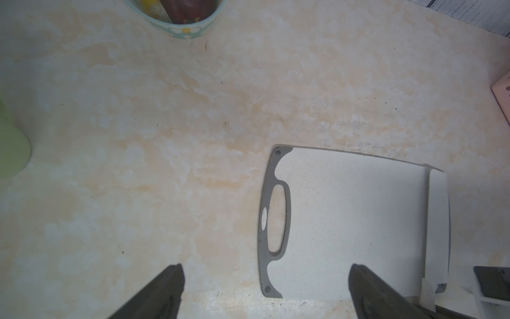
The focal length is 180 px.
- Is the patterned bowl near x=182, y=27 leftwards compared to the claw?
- yes
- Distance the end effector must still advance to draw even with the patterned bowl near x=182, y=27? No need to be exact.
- 18 cm
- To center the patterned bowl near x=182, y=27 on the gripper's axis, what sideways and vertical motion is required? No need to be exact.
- 9 cm left; 13 cm up
